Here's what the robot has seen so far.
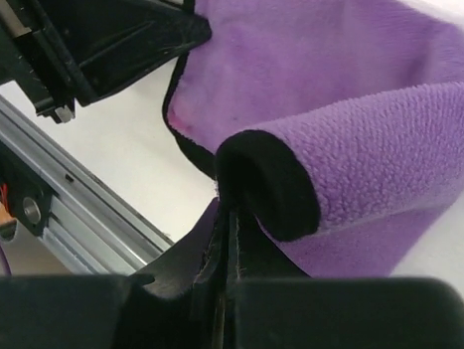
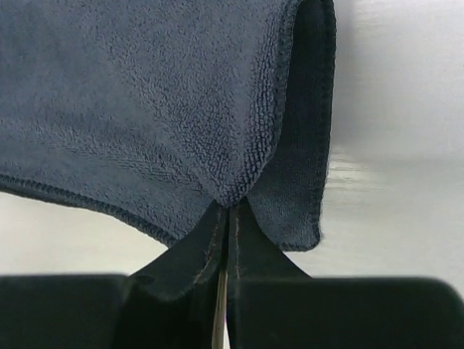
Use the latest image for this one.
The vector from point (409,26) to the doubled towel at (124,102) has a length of 5.3 inches.
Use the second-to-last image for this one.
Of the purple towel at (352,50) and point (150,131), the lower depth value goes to the purple towel at (352,50).
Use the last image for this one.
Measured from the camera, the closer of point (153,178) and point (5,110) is point (153,178).
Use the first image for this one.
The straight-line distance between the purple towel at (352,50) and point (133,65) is 4.8 inches.
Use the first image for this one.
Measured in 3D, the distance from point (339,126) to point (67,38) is 6.1 inches.
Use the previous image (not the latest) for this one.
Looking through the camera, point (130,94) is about 12.1 inches away.
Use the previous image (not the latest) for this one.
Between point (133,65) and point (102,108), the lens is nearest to point (133,65).
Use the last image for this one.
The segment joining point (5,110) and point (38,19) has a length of 2.4 inches.
